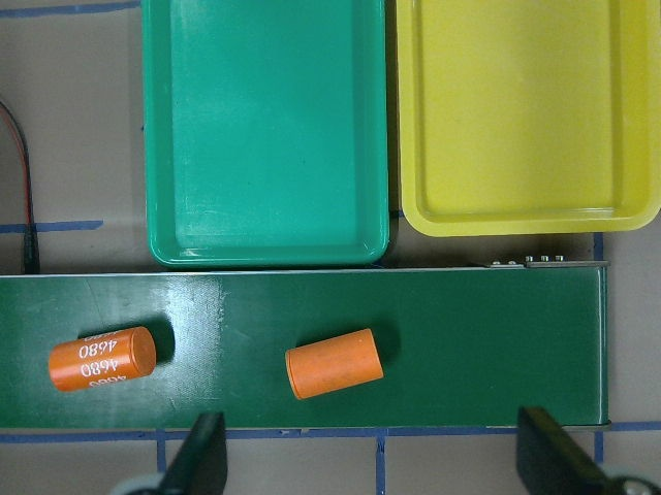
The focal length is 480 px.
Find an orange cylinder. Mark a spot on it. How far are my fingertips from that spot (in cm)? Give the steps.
Where the fingertips would meet: pixel (367, 420), depth ~ 16.0 cm
Orange cylinder: pixel (122, 355), depth ~ 43.6 cm
Forward = object depth - fingertip depth = 43.6 - 16.0 = 27.6 cm
Right of the fingertips ~ -20.3 cm
Down from the fingertips ~ 4.0 cm
Total distance = sqrt(forward**2 + right**2 + down**2) = sqrt(27.6**2 + (-20.3)**2 + 4.0**2) = 34.5 cm
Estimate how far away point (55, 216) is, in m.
0.53
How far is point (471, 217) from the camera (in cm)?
51.1
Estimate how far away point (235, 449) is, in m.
0.53
